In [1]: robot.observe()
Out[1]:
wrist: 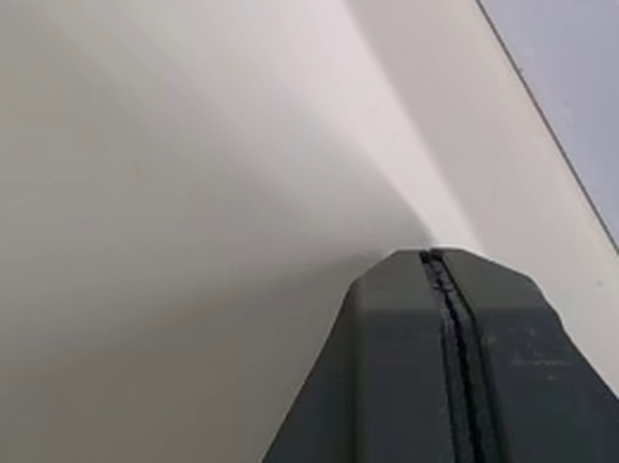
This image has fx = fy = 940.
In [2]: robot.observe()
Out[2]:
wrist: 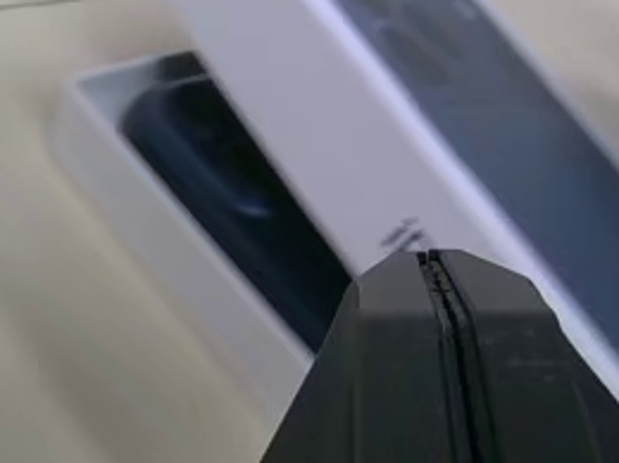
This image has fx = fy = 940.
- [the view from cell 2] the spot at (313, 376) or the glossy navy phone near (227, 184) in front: The spot at (313, 376).
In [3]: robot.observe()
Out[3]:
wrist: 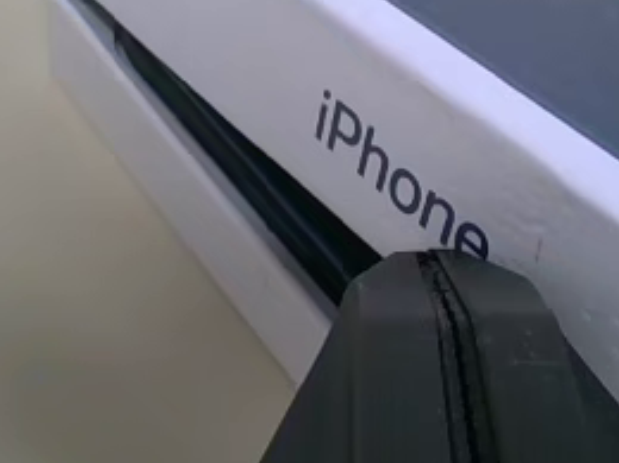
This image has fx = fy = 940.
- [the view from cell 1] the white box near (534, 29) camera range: 11 cm.
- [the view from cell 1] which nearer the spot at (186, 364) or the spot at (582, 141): The spot at (186, 364).
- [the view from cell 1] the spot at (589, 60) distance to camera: 11 cm.
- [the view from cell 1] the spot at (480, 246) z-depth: 11 cm.
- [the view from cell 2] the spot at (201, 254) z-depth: 18 cm.
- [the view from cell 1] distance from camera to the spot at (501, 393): 7 cm.
